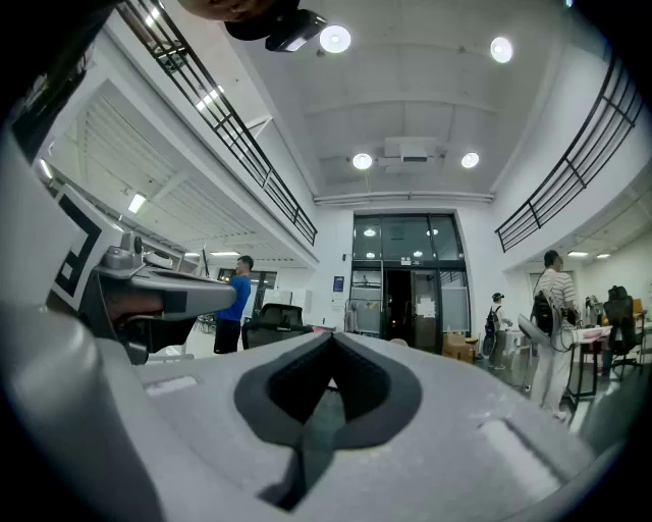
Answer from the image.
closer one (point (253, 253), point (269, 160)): point (269, 160)
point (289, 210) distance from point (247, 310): 3.90 m
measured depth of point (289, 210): 3.58 m
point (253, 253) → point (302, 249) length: 1.94 m
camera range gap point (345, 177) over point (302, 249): 1.53 m
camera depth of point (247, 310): 4.93 m
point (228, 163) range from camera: 1.61 m
